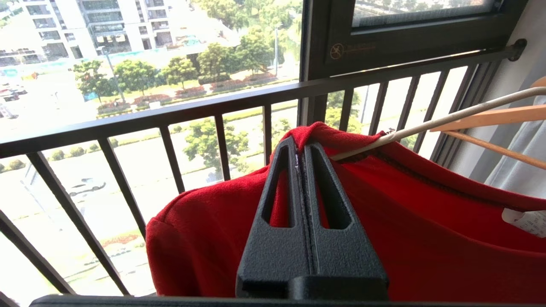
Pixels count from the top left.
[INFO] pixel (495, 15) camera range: 29.8 inches
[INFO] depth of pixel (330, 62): 25.5 inches
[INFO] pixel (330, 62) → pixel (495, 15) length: 19.7 inches
